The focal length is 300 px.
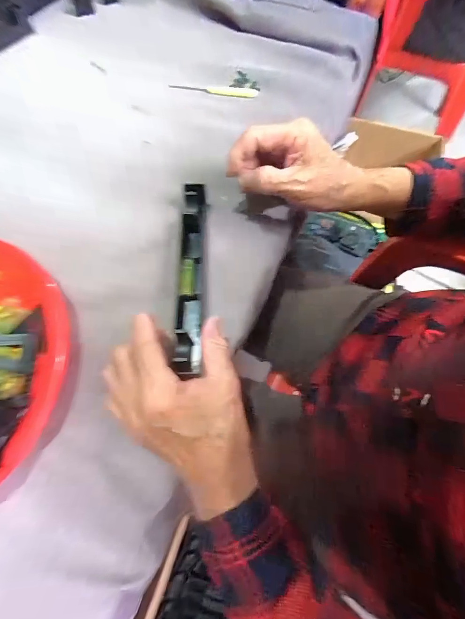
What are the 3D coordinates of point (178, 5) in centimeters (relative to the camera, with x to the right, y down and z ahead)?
(-8.3, -46.8, 46.1)

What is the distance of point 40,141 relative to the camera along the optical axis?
38.1 centimetres

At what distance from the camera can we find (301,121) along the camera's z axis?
0.26 m

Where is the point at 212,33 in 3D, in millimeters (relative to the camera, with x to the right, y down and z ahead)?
(-30, -411, 446)

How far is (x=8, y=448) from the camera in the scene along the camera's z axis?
0.24 m

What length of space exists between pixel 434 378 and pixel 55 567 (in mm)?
311

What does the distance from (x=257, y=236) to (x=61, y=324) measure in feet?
0.71

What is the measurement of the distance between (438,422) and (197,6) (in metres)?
0.63

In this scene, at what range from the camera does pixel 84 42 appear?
437 mm

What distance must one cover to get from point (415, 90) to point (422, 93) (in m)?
0.03

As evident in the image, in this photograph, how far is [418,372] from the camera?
23.1 centimetres

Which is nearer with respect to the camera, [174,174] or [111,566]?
[111,566]

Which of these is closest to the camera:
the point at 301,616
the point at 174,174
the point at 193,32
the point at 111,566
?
the point at 301,616

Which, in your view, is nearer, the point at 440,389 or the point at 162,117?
the point at 440,389

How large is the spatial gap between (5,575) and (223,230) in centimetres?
34.1

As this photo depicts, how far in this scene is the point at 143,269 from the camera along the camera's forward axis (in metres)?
0.31

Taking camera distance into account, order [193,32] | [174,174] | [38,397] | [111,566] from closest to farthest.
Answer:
1. [111,566]
2. [38,397]
3. [174,174]
4. [193,32]

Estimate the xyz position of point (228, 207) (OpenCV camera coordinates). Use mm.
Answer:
(-5, -115, 339)

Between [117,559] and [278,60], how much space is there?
0.59m

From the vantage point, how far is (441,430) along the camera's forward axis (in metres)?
0.19

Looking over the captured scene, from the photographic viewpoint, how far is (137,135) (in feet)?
1.23

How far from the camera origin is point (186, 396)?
0.652ft

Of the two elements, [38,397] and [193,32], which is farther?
[193,32]
